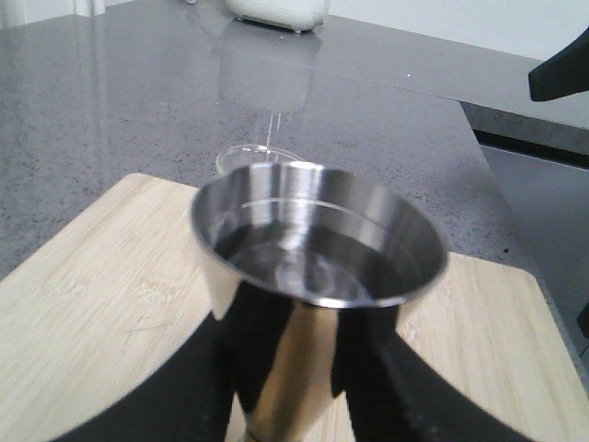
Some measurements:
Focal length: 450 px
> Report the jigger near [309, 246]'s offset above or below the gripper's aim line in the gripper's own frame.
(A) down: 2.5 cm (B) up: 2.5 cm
B
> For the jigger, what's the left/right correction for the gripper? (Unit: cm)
Right: 0.4 cm.
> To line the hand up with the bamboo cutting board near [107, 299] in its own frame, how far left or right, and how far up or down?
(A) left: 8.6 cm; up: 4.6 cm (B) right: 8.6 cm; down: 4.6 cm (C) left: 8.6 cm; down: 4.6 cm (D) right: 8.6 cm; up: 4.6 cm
C
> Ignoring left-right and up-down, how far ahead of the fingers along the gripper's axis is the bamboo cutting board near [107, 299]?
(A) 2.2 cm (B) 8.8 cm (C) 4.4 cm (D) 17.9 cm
B
